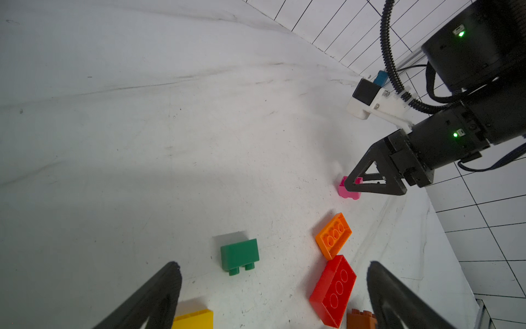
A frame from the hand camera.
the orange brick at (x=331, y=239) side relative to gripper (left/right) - Right.
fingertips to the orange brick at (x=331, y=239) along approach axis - 0.118 metres.
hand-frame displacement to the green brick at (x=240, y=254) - Left: 0.029 metres, down: 0.055 metres, forward: 0.053 metres.
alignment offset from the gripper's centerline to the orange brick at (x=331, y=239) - Right: 0.079 metres, down: 0.107 metres.
